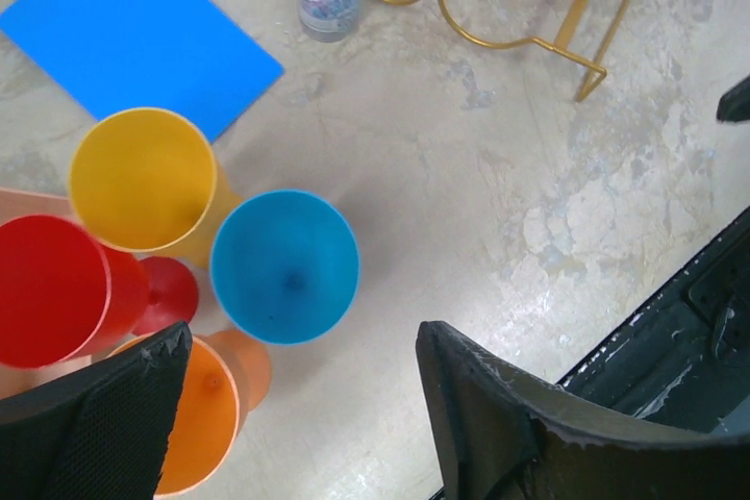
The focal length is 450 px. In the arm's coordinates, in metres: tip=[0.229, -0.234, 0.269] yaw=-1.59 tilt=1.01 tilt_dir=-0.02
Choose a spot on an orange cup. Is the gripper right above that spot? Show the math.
Orange cup: at (202, 410)
Where the gripper would land: (320, 331)
Error right in the image ≈ -0.084 m
Error up in the image ≈ -0.055 m
Image right, in the arm's axes = (cos(yaw), sin(yaw)) = (cos(-1.59), sin(-1.59)) = (-0.019, -1.000)
Image up, in the arm's axes = (-sin(yaw), cos(yaw)) = (1.000, -0.019)
Move = error right × image right + error up × image up = -0.084 × (-0.019, -1.000) + (-0.055) × (1.000, -0.019) = (-0.053, 0.085) m
Target = tip + move = (0.229, -0.234) + (-0.053, 0.085) = (0.176, -0.149) m
Length of the move = √((-0.053)² + 0.085²) = 0.100 m
Lined up (within 0.02 m)? 0.100 ≥ 0.02, so no
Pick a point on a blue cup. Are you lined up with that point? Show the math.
Blue cup: at (285, 266)
Where the gripper would land: (320, 331)
Error right in the image ≈ -0.027 m
Error up in the image ≈ 0.048 m
Image right, in the arm's axes = (cos(yaw), sin(yaw)) = (cos(-1.59), sin(-1.59)) = (-0.019, -1.000)
Image up, in the arm's axes = (-sin(yaw), cos(yaw)) = (1.000, -0.019)
Move = error right × image right + error up × image up = -0.027 × (-0.019, -1.000) + 0.048 × (1.000, -0.019) = (0.049, 0.026) m
Target = tip + move = (0.229, -0.234) + (0.049, 0.026) = (0.278, -0.208) m
Length of the move = √(0.049² + 0.026²) = 0.055 m
Lined up (within 0.02 m)? 0.055 ≥ 0.02, so no
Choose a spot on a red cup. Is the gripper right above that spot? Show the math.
Red cup: at (52, 289)
Where the gripper would land: (320, 331)
Error right in the image ≈ -0.176 m
Error up in the image ≈ 0.027 m
Image right, in the arm's axes = (cos(yaw), sin(yaw)) = (cos(-1.59), sin(-1.59)) = (-0.019, -1.000)
Image up, in the arm's axes = (-sin(yaw), cos(yaw)) = (1.000, -0.019)
Move = error right × image right + error up × image up = -0.176 × (-0.019, -1.000) + 0.027 × (1.000, -0.019) = (0.030, 0.175) m
Target = tip + move = (0.229, -0.234) + (0.030, 0.175) = (0.259, -0.059) m
Length of the move = √(0.030² + 0.175²) = 0.178 m
Lined up (within 0.02 m)? 0.178 ≥ 0.02, so no
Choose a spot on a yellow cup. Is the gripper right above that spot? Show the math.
Yellow cup: at (153, 198)
Where the gripper would land: (320, 331)
Error right in the image ≈ -0.122 m
Error up in the image ≈ 0.094 m
Image right, in the arm's axes = (cos(yaw), sin(yaw)) = (cos(-1.59), sin(-1.59)) = (-0.019, -1.000)
Image up, in the arm's axes = (-sin(yaw), cos(yaw)) = (1.000, -0.019)
Move = error right × image right + error up × image up = -0.122 × (-0.019, -1.000) + 0.094 × (1.000, -0.019) = (0.096, 0.120) m
Target = tip + move = (0.229, -0.234) + (0.096, 0.120) = (0.325, -0.114) m
Length of the move = √(0.096² + 0.120²) = 0.154 m
Lined up (within 0.02 m)? 0.154 ≥ 0.02, so no
